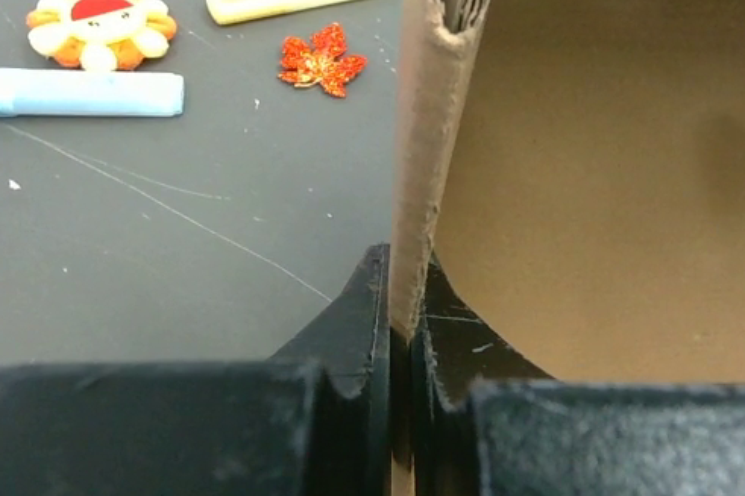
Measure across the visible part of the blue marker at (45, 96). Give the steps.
Real size ≈ 2.1 cm
Endpoints: (45, 70), (45, 114)
Size in the image = 114 - 70 = 44 px
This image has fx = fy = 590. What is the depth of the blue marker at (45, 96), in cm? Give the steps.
Depth = focal length · real size / size in the image = 590 · 2.1 / 44 = 28.2 cm
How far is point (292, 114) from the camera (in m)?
0.298
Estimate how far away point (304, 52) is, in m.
0.317
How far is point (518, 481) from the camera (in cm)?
3.0
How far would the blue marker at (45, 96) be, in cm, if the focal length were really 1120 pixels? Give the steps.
Depth = focal length · real size / size in the image = 1120 · 2.1 / 44 = 53.5 cm
